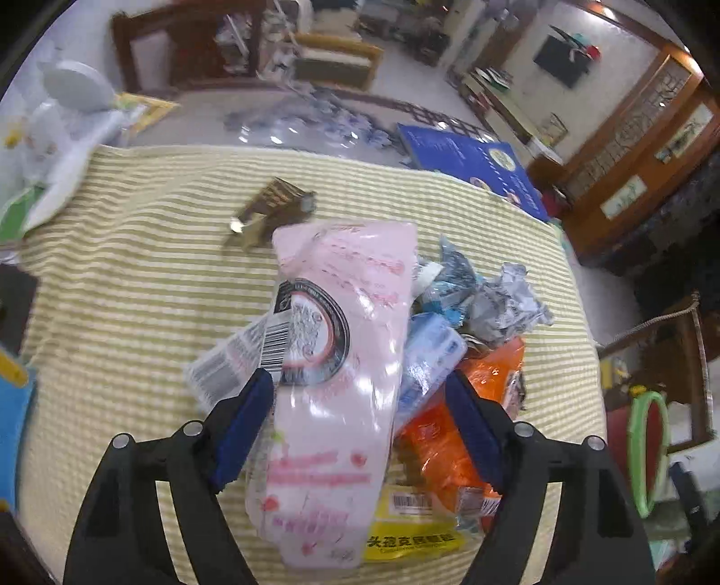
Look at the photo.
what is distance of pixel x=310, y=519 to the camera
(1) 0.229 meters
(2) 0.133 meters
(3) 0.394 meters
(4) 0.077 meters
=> 4
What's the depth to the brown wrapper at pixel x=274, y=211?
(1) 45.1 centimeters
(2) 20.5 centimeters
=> 2
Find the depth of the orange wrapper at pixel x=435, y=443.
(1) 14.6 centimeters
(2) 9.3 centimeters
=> 1
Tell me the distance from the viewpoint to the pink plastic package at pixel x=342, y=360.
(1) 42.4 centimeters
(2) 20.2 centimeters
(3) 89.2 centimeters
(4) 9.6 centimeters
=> 4
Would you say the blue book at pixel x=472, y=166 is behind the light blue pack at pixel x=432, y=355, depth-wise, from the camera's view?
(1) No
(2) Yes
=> 2
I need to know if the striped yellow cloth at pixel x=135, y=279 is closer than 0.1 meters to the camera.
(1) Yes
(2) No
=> 2
